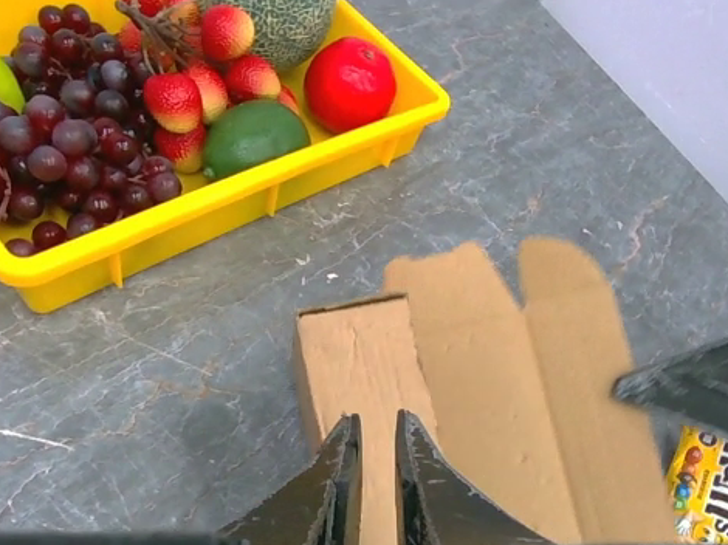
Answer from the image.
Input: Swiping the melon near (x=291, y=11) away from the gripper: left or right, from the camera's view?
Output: Left.
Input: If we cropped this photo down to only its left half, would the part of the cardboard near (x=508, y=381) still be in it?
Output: No.
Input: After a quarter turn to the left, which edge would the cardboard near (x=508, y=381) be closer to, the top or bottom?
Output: Top.
